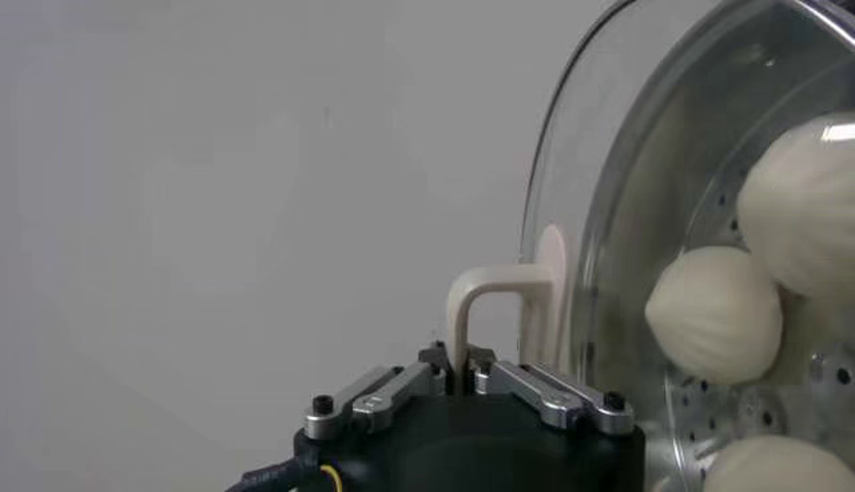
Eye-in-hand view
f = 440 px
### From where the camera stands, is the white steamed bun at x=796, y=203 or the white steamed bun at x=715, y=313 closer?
The white steamed bun at x=796, y=203.

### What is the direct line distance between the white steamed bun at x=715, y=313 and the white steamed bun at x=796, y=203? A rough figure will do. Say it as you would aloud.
Seventy-nine millimetres.

